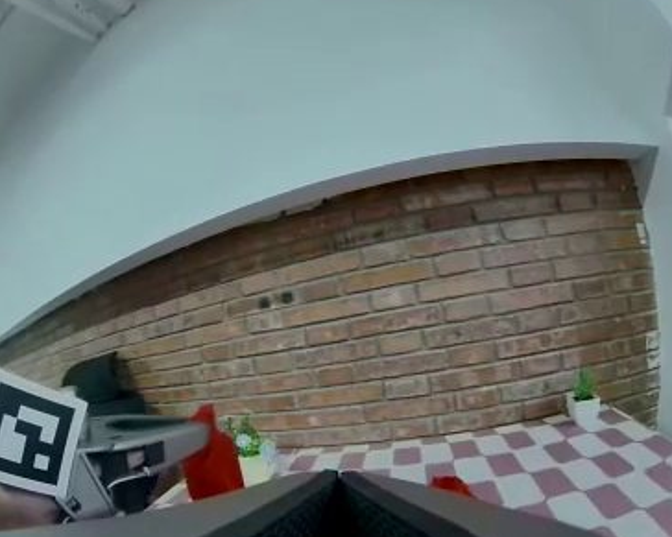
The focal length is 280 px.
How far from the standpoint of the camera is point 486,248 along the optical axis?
666 millimetres

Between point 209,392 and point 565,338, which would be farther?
point 209,392

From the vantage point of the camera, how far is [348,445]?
2.190 ft

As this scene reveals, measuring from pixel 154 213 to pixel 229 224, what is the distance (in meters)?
0.24

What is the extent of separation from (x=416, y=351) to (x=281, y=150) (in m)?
0.60

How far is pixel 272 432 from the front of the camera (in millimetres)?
721

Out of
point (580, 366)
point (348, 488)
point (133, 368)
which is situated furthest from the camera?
point (133, 368)

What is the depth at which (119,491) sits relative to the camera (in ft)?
0.42

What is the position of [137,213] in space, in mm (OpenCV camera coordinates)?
(-592, -192, 762)

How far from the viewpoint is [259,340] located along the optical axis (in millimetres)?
767

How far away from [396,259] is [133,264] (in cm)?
83.2

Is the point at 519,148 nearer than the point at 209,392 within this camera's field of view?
Yes

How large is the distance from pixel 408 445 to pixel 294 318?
461 millimetres

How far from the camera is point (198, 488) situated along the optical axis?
8.14 inches

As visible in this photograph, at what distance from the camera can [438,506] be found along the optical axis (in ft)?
0.20

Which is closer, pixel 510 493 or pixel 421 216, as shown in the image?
pixel 510 493

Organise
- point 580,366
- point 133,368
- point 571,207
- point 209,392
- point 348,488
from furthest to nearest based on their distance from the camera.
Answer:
point 133,368
point 209,392
point 571,207
point 580,366
point 348,488

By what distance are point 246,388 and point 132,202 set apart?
2.229ft

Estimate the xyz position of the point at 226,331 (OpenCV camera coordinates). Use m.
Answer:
(-0.334, 0.180, 0.795)

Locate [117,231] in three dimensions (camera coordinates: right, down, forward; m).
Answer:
(-0.688, -0.149, 0.777)

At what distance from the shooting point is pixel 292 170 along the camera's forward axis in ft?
2.15

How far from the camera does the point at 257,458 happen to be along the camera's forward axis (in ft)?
1.78

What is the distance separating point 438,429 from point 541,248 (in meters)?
0.55
